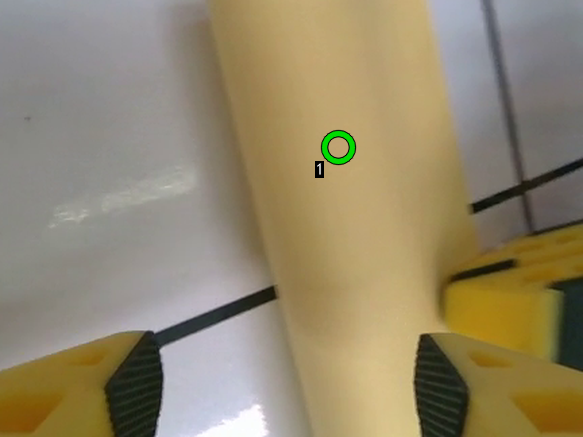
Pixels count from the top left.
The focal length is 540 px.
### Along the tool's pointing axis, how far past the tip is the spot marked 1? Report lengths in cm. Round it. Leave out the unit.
6

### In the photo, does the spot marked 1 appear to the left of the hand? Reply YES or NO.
NO

